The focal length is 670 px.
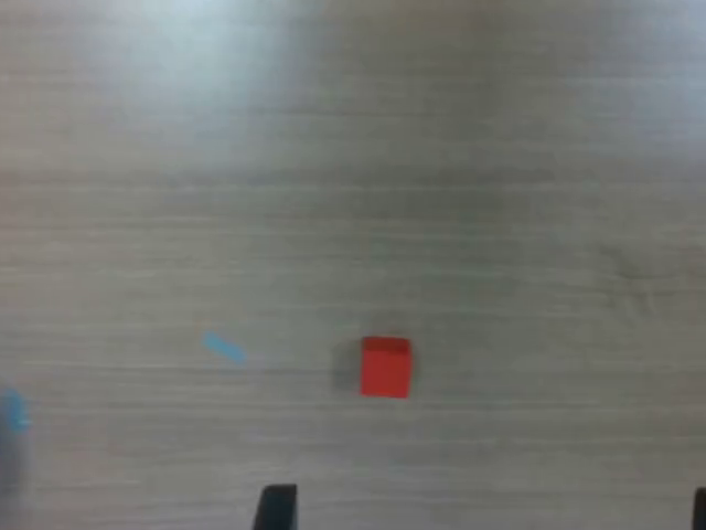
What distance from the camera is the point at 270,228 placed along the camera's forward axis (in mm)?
363

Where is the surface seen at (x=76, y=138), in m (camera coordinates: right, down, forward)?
(-0.144, -0.067, 0.355)

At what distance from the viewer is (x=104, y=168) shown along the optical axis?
1.174ft

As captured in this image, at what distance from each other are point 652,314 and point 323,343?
18.0 centimetres

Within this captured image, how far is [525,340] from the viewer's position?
14.71 inches

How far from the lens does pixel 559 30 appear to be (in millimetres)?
342

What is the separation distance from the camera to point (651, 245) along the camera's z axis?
362 mm

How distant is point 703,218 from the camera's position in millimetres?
358

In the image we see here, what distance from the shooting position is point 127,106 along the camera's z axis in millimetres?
351

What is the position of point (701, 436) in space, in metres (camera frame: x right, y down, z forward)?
(0.196, 0.095, 0.384)

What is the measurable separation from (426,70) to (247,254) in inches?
5.31

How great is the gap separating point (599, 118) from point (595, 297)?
0.10 metres

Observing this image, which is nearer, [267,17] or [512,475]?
[267,17]

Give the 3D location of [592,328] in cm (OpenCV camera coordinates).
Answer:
(13.2, 3.4, 37.2)

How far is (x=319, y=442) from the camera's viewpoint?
0.39 metres

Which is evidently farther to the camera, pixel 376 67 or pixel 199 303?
pixel 199 303

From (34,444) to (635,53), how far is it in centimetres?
38.9

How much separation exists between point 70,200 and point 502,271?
235mm

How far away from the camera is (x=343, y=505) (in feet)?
1.30

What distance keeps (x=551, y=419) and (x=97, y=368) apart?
10.09 inches
